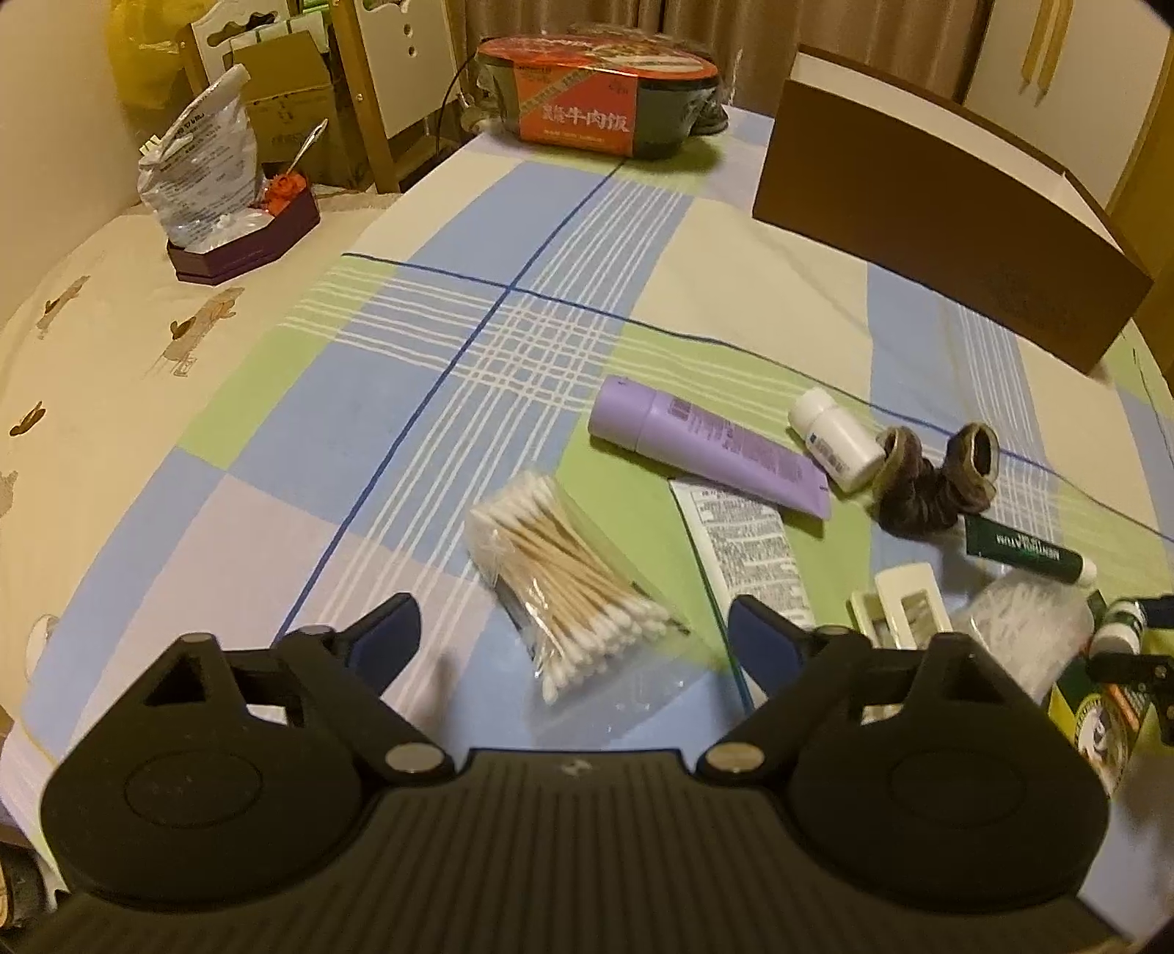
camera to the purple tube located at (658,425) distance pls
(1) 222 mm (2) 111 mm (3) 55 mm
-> (1) 222 mm
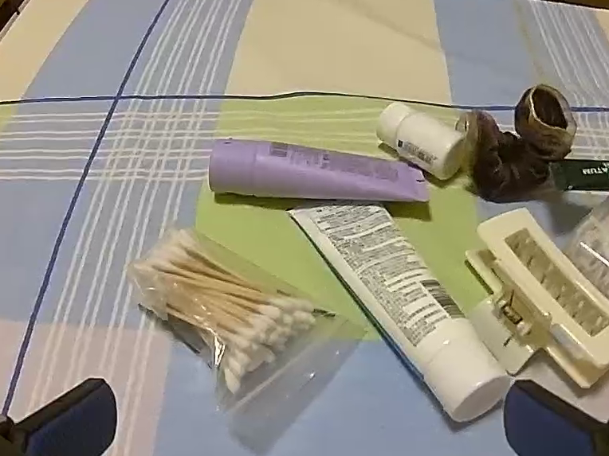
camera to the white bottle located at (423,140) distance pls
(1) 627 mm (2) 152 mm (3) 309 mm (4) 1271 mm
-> (3) 309 mm
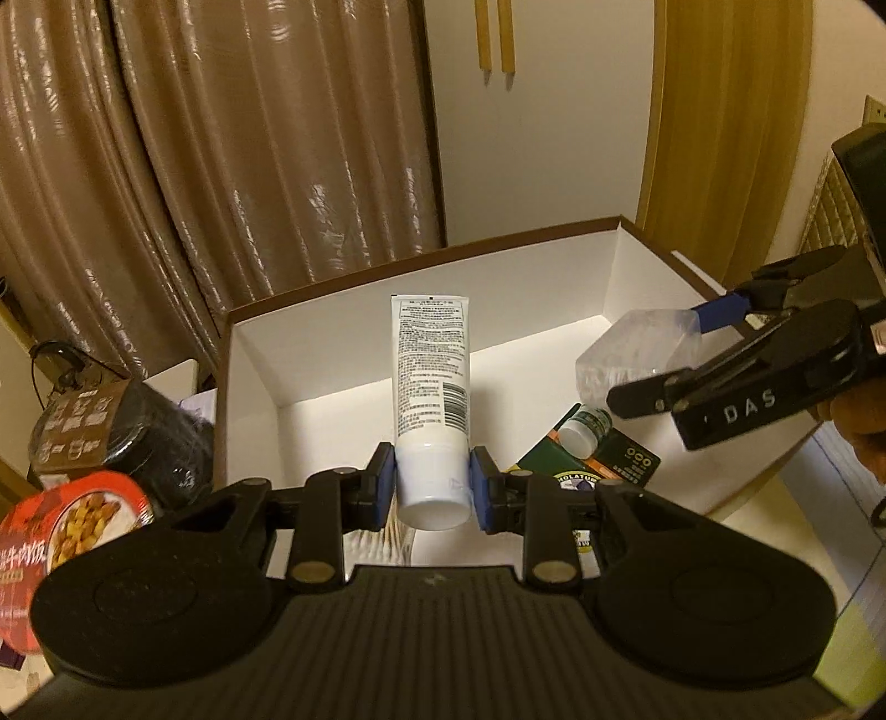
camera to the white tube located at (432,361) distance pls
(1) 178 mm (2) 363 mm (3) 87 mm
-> (1) 178 mm
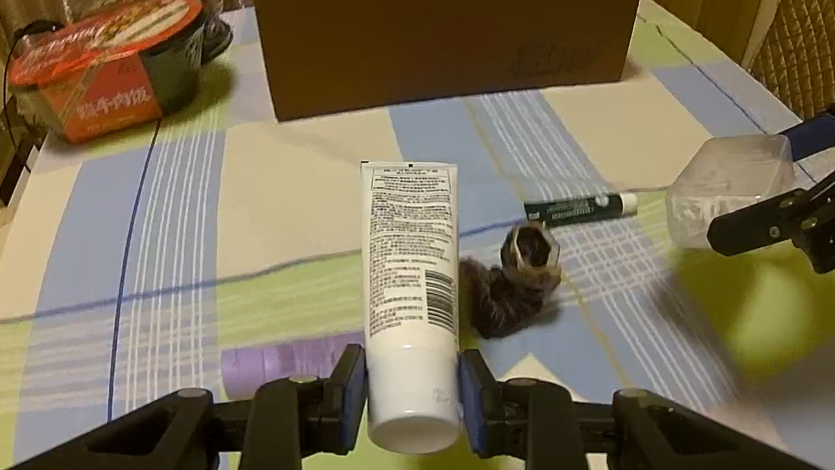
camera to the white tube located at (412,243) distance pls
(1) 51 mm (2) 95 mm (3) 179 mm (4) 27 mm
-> (3) 179 mm
